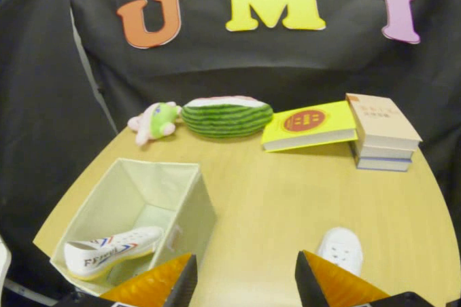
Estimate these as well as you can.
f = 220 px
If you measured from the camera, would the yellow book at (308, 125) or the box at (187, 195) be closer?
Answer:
The box.
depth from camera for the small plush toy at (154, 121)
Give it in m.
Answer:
0.696 meters.
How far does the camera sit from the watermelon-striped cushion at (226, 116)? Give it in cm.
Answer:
62.7 centimeters.
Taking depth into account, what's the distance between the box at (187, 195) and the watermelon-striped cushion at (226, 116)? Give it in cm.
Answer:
37.9 centimeters.
